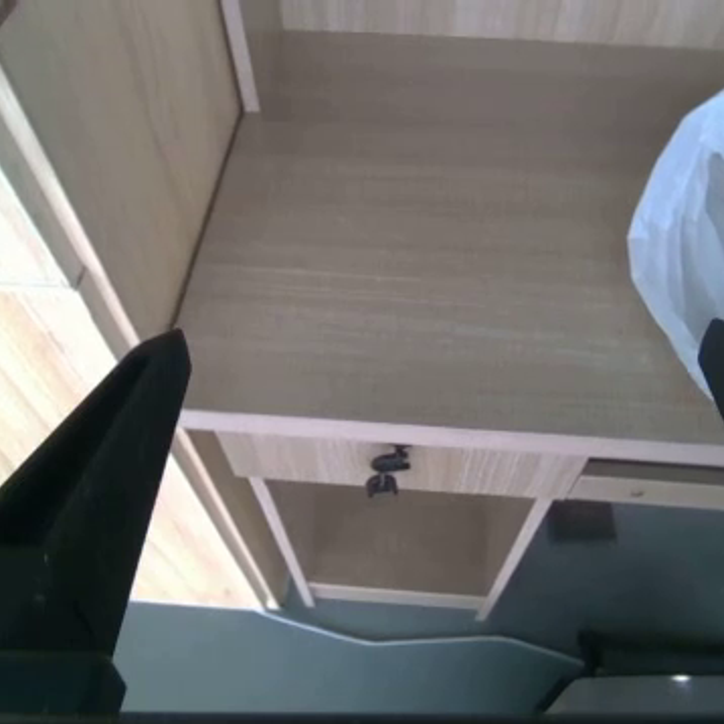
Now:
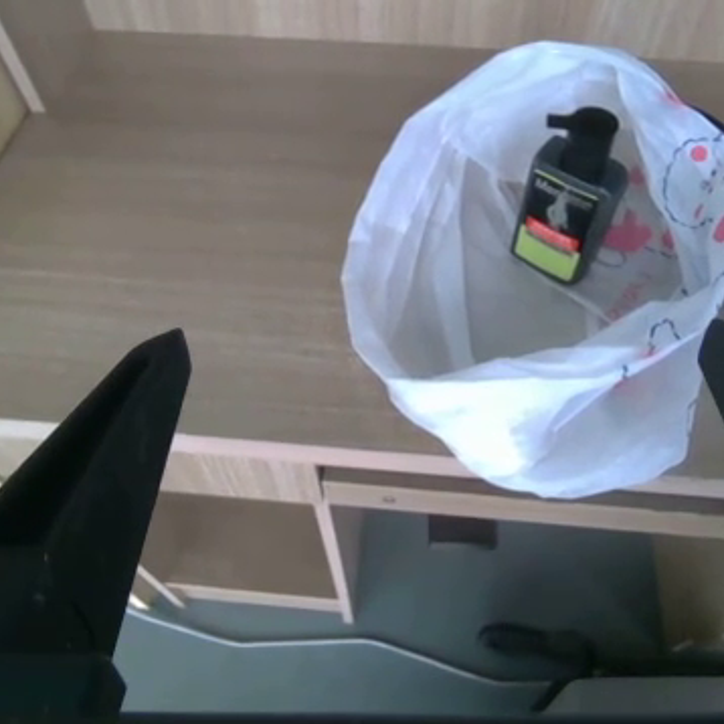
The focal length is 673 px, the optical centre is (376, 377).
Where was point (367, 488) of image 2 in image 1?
[621, 481]
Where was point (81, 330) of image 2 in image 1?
[362, 329]
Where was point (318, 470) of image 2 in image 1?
[587, 463]
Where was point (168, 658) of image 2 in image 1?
[305, 659]
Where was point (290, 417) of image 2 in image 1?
[595, 413]
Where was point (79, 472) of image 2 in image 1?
on the gripper
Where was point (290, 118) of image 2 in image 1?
[504, 116]
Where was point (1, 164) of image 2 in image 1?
[230, 164]
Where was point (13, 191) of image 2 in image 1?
[250, 190]
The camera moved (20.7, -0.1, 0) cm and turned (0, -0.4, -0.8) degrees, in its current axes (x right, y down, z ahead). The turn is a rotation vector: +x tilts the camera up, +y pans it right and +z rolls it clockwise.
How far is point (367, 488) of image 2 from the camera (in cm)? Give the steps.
Match in image 1: (621, 481)
Lens distortion: small
Without the rotation = (621, 481) rotated by (0, 0.4, 0.8) degrees = (625, 485)
Shift in x = 625 - 367 = 258 px
Pixels from centre = 625 - 376 = 249 px
Depth = (focal length * move right - pixels from centre * move ahead) / shift = (673 * 20.7 - 249 * 0) / 258 = (13931.1 - 0) / 258 = 13931.1 / 258 = 54.0 cm
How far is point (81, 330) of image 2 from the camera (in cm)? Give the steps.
Match in image 1: (362, 329)
Lens distortion: small
Without the rotation = (362, 329) rotated by (0, 0.4, 0.8) degrees = (367, 329)
Shift in x = 367 - 81 = 286 px
Pixels from centre = 367 - 376 = -9 px
Depth = (focal length * move right - pixels from centre * move ahead) / shift = (673 * 20.7 - (-9) * 0) / 286 = (13931.1 - 0) / 286 = 13931.1 / 286 = 48.7 cm
